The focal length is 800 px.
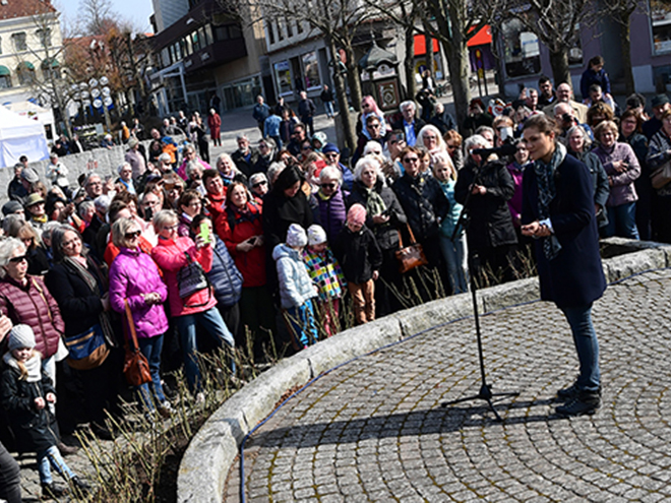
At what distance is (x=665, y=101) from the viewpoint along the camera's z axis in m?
10.7

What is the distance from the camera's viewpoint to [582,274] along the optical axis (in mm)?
5315

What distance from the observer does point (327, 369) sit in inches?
277

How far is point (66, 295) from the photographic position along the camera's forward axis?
7134mm

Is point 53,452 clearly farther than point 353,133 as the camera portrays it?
No

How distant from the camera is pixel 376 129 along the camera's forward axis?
510 inches

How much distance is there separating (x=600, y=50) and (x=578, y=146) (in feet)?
81.6

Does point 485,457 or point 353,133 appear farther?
point 353,133

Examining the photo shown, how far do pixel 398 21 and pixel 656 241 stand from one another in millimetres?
14103

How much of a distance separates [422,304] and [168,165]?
23.2 feet

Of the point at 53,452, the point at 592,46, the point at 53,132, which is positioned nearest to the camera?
the point at 53,452

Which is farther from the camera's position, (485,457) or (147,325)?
(147,325)

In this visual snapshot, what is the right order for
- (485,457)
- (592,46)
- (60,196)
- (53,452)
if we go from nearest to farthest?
1. (485,457)
2. (53,452)
3. (60,196)
4. (592,46)

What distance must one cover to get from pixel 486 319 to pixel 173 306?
9.88 feet

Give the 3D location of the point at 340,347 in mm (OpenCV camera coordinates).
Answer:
(41, 855, 7180)

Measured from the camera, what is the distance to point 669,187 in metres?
9.49

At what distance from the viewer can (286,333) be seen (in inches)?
333

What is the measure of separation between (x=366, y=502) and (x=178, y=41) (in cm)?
7582

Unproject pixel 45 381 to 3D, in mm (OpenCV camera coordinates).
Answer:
(-2291, 1027, 6337)

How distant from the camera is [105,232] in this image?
28.8ft

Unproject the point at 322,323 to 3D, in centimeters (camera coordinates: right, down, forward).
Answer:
(-13, 71, 791)

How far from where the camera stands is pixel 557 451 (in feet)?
16.3

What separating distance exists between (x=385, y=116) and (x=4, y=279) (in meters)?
15.1
